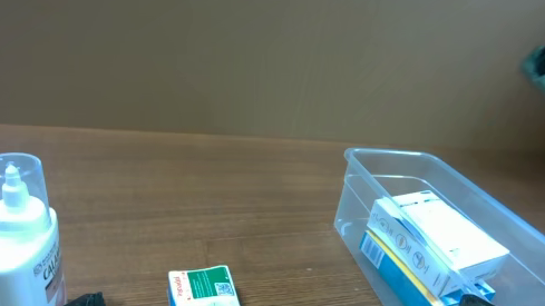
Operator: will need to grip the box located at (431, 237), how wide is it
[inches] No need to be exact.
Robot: 5 inches
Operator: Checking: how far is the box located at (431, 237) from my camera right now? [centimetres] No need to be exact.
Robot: 33 centimetres
